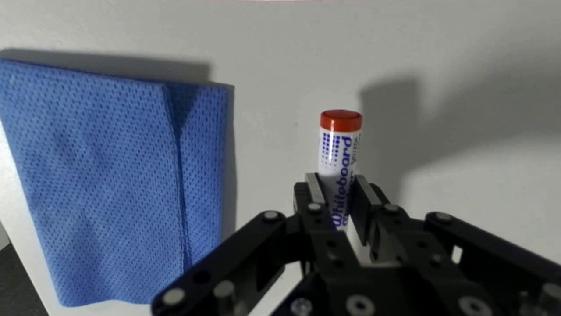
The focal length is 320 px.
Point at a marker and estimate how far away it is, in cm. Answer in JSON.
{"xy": [342, 121], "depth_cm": 14.4}
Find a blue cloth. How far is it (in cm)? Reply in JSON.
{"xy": [115, 138], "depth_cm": 18.7}
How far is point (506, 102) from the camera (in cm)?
17.1
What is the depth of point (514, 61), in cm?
16.2
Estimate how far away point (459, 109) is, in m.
0.174
